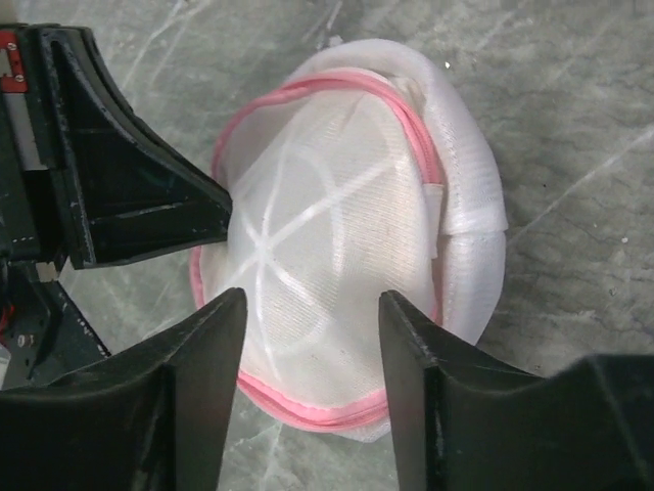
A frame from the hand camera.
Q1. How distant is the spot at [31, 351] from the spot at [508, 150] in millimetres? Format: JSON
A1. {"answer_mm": 399}

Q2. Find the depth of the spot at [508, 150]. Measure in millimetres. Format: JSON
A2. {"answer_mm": 179}

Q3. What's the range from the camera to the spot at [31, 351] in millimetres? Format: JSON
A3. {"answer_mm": 374}

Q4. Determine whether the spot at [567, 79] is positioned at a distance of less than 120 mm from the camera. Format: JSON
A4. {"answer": false}

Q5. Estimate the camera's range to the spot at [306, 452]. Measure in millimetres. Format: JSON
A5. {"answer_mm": 220}

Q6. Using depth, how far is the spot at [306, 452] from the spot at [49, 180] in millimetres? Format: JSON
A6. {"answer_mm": 171}

